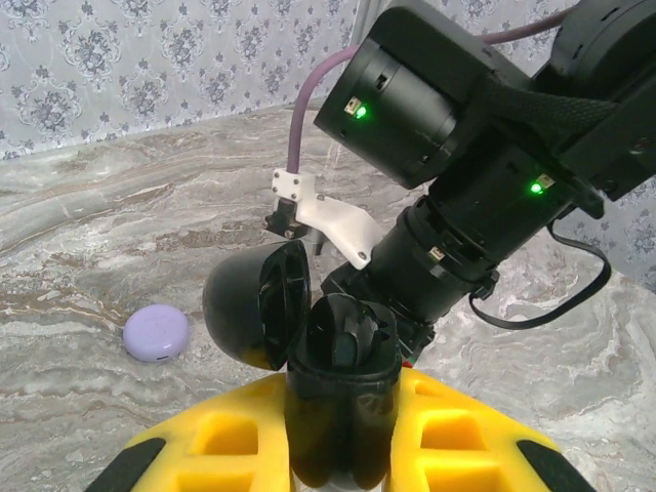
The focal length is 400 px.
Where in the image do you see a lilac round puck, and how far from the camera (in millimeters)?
[155,334], 312 millimeters

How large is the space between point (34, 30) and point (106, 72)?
0.08m

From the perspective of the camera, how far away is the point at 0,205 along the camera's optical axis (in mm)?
397

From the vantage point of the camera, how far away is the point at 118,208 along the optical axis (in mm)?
431

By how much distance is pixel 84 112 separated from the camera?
0.50 metres

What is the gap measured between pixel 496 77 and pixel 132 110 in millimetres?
526

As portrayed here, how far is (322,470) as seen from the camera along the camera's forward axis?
0.07 m

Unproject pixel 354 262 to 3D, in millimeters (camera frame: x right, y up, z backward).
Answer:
(12, -9, -232)

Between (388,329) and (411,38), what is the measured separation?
133 mm

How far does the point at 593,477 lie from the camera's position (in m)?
0.33

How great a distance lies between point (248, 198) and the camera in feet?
1.63

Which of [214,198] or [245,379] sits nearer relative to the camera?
[245,379]

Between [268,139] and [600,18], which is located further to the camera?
[268,139]

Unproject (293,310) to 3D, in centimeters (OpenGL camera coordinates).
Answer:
(-0.8, -1.3, -8.3)

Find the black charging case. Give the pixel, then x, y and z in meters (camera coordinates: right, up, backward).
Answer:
(343, 358), at (0.002, -0.018, -0.065)

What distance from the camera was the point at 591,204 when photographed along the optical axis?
0.599 feet

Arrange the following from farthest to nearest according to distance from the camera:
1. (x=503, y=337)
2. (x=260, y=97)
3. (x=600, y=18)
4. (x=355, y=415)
(x=260, y=97), (x=503, y=337), (x=600, y=18), (x=355, y=415)

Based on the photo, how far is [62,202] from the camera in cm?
41.9

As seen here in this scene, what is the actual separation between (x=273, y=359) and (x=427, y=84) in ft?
0.47
